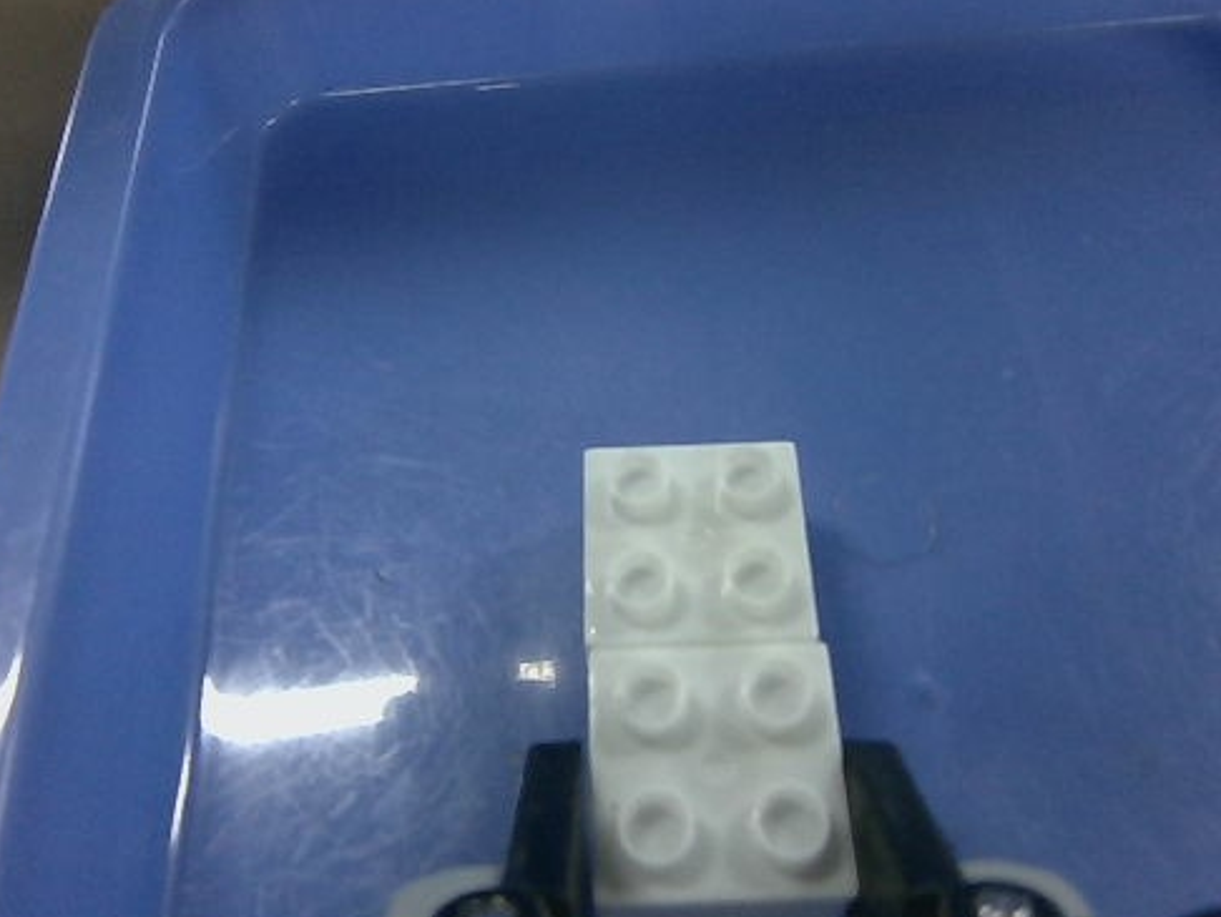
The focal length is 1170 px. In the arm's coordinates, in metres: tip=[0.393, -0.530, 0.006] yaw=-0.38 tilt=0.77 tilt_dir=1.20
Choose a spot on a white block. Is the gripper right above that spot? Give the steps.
White block: pixel (697, 556)
Where the gripper would land: (711, 812)
Offset right in the image ≈ -0.001 m
Offset up in the image ≈ 0.031 m
Image right, in the arm's axes = (cos(yaw), sin(yaw)) = (cos(-0.38), sin(-0.38)) = (0.929, -0.371)
Image up, in the arm's axes = (-sin(yaw), cos(yaw)) = (0.371, 0.929)
Move = offset right * image right + offset up * image up = -0.001 * (0.929, -0.371) + 0.031 * (0.371, 0.929) = (0.011, 0.029) m
Goal = tip + move = (0.393, -0.530) + (0.011, 0.029) = (0.404, -0.501) m
Distance to move = sqrt(0.011^2 + 0.029^2) = 0.031 m
Lined up (within 0.02 m)? 0.031 >= 0.02, so no
